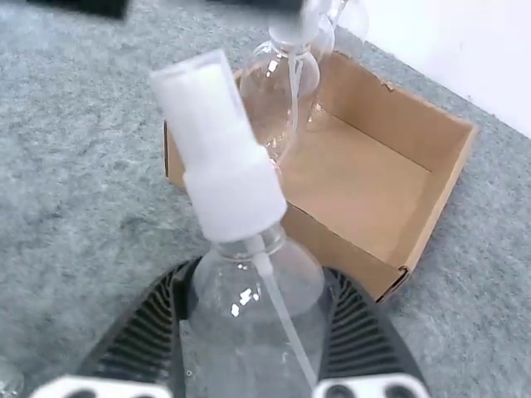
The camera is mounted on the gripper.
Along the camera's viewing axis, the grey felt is 22.0 centimetres out.
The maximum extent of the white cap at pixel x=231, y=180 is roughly 4.5 centimetres.
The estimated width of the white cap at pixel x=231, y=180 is 1.8 centimetres.
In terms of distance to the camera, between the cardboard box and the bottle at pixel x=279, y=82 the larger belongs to the cardboard box.
